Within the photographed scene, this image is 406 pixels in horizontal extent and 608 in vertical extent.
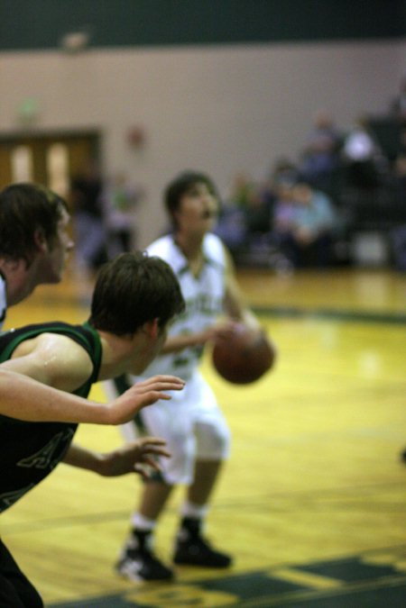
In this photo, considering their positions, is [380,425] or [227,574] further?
[380,425]

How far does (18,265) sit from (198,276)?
1.94 m

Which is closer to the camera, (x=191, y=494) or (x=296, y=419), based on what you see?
(x=191, y=494)

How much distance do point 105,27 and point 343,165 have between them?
4.97 metres

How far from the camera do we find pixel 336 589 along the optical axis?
15.3 ft

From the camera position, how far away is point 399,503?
6.00m

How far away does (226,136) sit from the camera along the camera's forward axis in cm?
2345

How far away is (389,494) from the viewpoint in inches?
243

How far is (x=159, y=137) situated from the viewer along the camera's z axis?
22.9 m

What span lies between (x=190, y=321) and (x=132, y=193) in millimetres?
17268

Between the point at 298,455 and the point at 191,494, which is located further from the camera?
the point at 298,455

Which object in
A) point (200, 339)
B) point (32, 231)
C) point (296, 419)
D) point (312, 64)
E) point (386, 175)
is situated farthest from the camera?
point (312, 64)

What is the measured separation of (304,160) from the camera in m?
22.0

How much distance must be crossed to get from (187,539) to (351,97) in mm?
19857

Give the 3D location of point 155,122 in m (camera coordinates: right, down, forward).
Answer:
(-0.90, -3.46, 22.77)

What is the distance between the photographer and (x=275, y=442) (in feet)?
25.1

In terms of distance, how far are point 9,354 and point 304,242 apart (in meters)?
16.5

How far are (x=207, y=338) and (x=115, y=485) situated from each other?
2.06 m

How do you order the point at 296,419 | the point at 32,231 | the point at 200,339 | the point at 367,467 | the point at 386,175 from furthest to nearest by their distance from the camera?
the point at 386,175 > the point at 296,419 > the point at 367,467 > the point at 200,339 > the point at 32,231

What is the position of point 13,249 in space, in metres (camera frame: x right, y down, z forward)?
(-0.55, -0.16, 3.49)

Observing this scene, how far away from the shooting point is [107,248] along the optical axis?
72.7ft

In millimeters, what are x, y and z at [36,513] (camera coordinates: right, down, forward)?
(-838, 1059, 6035)

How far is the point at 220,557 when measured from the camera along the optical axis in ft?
17.0
